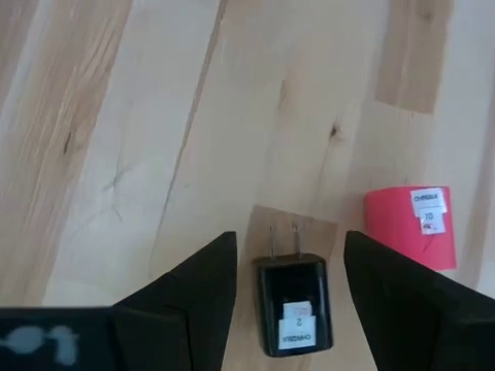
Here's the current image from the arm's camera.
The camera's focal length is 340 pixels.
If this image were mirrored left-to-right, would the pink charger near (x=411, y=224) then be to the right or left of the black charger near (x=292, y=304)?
left
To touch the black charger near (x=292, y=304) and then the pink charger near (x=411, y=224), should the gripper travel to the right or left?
right
